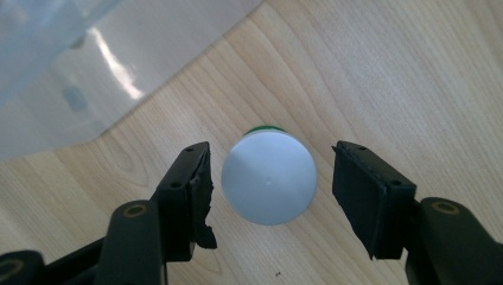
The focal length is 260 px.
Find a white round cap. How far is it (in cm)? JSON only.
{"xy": [269, 169], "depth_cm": 10.7}
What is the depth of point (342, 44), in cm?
15.1
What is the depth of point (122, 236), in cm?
5.7
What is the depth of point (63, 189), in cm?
16.8
